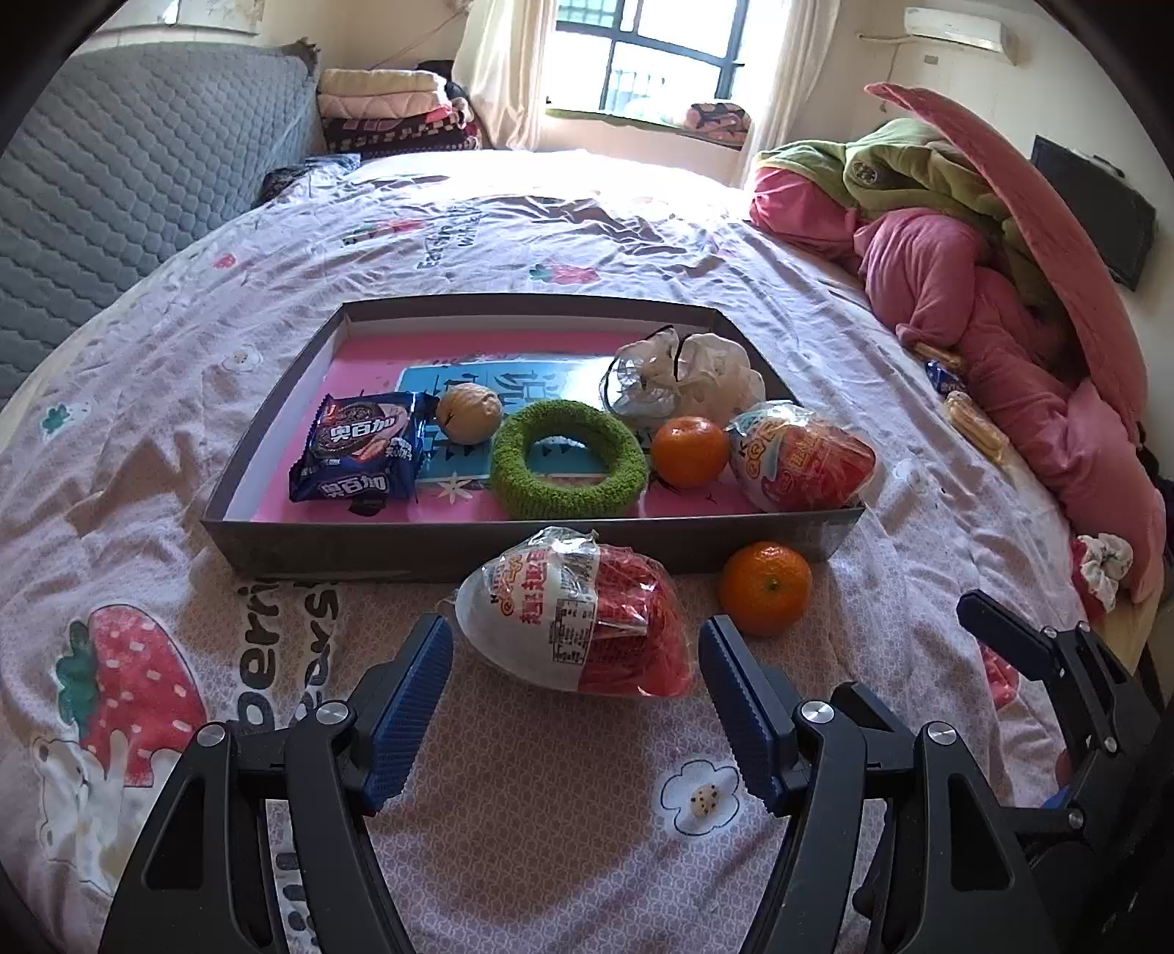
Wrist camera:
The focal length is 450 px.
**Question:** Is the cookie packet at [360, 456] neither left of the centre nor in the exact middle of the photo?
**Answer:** no

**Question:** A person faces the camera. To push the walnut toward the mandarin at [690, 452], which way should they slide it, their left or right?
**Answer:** left

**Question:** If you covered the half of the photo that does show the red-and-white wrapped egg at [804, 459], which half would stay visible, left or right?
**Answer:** left

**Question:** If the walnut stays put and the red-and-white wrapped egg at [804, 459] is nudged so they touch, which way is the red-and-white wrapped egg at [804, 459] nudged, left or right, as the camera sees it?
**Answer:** left

